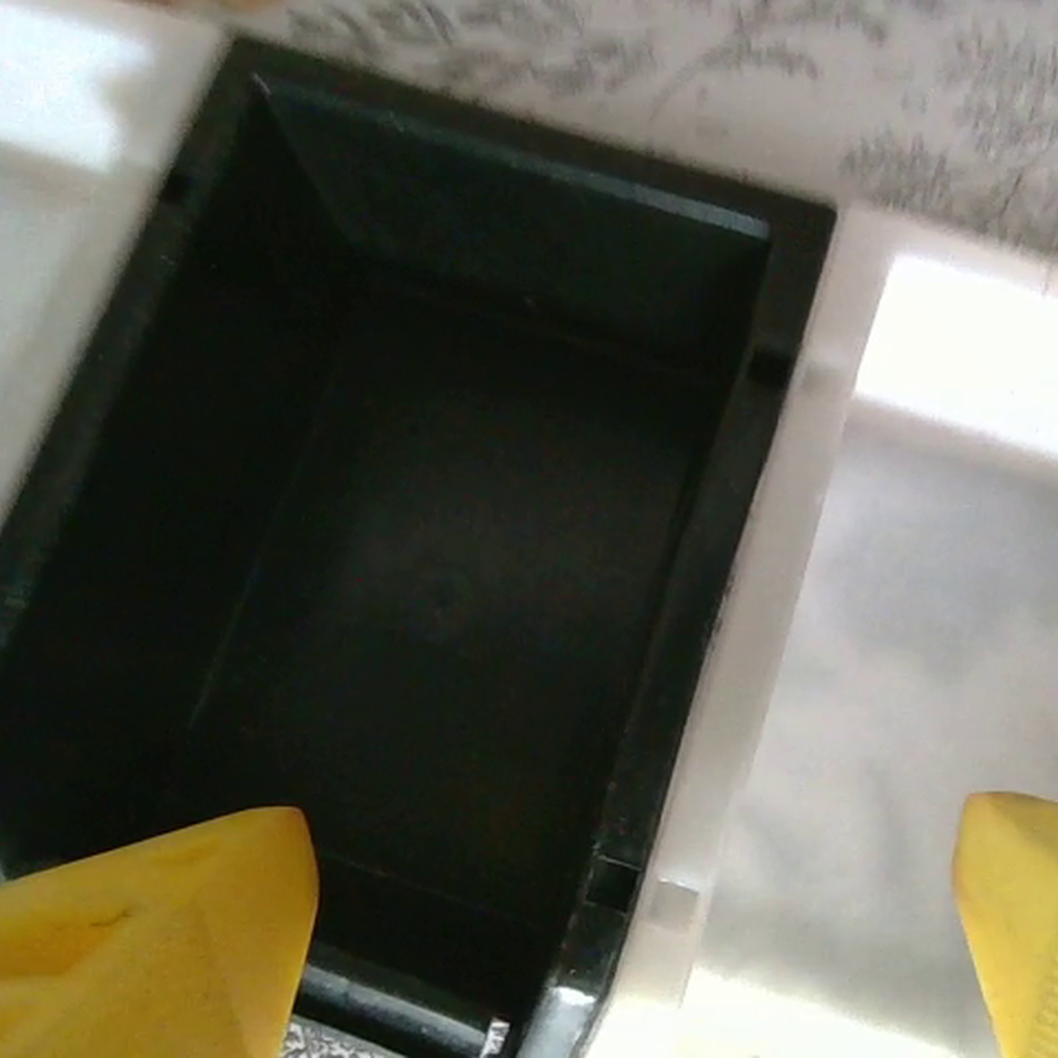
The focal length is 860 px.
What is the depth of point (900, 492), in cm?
22.2
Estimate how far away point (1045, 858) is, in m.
0.075
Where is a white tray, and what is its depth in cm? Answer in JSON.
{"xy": [1008, 662], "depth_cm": 21.5}
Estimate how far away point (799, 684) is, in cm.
21.5
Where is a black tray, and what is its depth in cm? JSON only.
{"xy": [457, 552], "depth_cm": 22.0}
